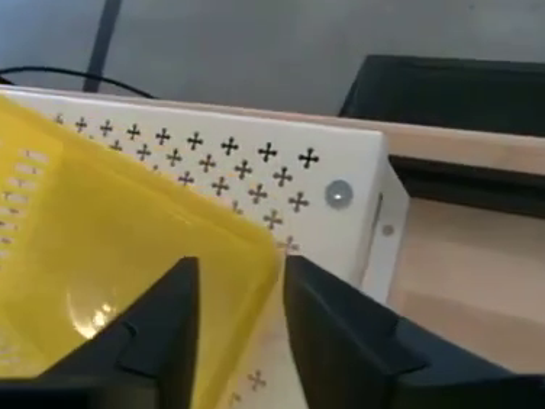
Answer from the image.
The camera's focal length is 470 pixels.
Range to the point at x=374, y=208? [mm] 167
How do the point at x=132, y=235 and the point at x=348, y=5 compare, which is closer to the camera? point at x=132, y=235
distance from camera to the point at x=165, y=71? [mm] 1310
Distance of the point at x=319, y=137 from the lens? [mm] 173
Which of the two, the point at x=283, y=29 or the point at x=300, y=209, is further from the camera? point at x=283, y=29
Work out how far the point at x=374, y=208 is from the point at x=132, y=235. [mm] 95
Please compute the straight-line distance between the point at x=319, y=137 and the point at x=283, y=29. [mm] 1096
